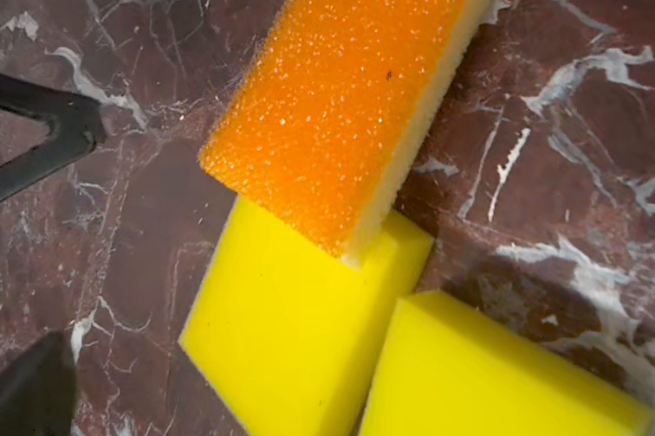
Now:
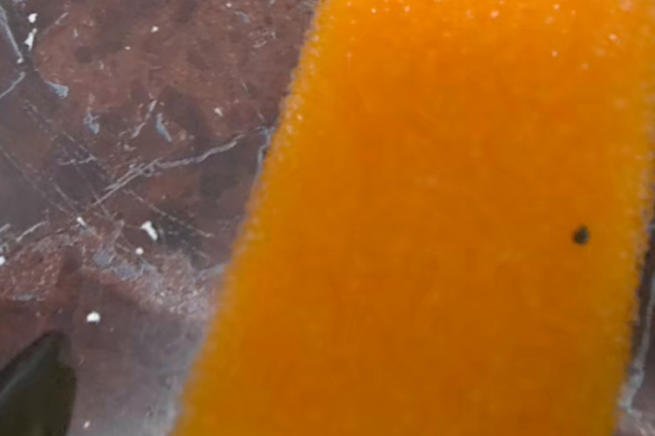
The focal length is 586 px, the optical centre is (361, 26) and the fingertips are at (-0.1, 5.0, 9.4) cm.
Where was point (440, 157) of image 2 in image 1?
[336, 39]
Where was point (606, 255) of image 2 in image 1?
[397, 86]
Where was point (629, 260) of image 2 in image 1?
[412, 90]
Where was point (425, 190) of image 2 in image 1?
[326, 55]
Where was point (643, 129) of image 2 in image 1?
[438, 27]
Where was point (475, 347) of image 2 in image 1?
[327, 124]
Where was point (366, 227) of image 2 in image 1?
[297, 70]
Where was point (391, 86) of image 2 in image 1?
[326, 5]
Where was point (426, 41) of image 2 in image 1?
out of view
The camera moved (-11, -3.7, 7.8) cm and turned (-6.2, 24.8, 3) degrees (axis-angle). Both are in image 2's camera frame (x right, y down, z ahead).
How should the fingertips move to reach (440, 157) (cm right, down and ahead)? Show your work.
In image 1: (336, 39)
Lens distortion: small
Corrected for the turn = (336, 39) rotated by (6.2, -24.8, -3) degrees = (58, -19)
Disparity in x = 58 - 440 = -382 px
Pixels from centre = 58 - 361 = -303 px
Depth = (focal length * move right - pixels from centre * move ahead) / disparity = (586 * (-11) - (-303) * 7.8) / (-382) = (-6446 - (-2363.4)) / (-382) = -4082.6 / (-382) = 10.7 cm
Right of the camera ~ 1.4 cm
Down from the camera ~ 2.2 cm
From the fingertips = (right, down, depth) - fingertips = (1.4, 2.2, 10.7) - (-0.1, 5.0, 9.4) = (1.5, -2.8, 1.3) cm
Would closing now pinch that exact spot? no
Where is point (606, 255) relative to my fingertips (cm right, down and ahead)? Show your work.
In image 1: (397, 86)
Lens distortion: small
Corrected for the turn = (397, 86) rotated by (6.2, -24.8, -3) degrees = (135, 28)
Disparity in x = 135 - 606 = -471 px
Pixels from centre = 135 - 361 = -226 px
Depth = (focal length * move right - pixels from centre * move ahead) / disparity = (586 * (-11) - (-226) * 7.8) / (-471) = (-6446 - (-1762.8)) / (-471) = -4683.2 / (-471) = 9.9 cm
Right of the camera ~ 4.2 cm
Down from the camera ~ 3.7 cm
From the fingertips = (right, down, depth) - fingertips = (4.2, 3.7, 9.9) - (-0.1, 5.0, 9.4) = (4.3, -1.3, 0.5) cm
Would closing now pinch that exact spot? maybe
